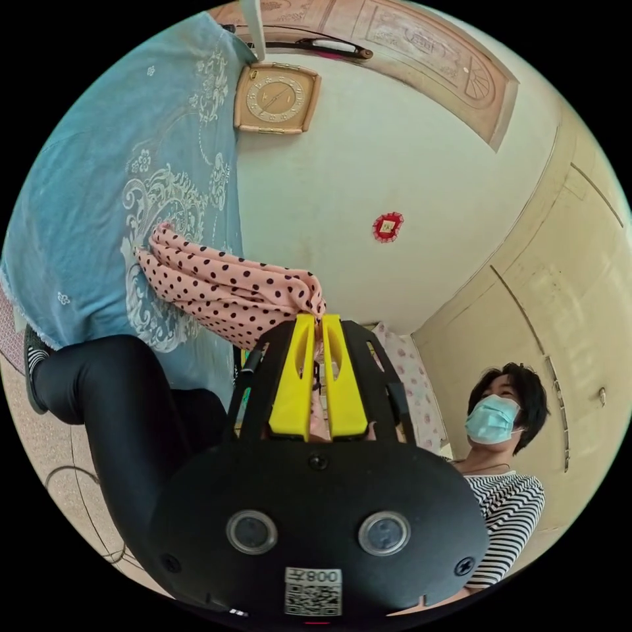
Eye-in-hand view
Tell me the distance from the camera to the spot at pixel (403,237). (Unit: cm)
~114.3 centimeters

Tell me the distance from the camera to the spot at pixel (351,405). (Unit: cm)
~6.9 centimeters

Tell me the distance from the camera to the spot at pixel (426,278). (Unit: cm)
~156.0 centimeters

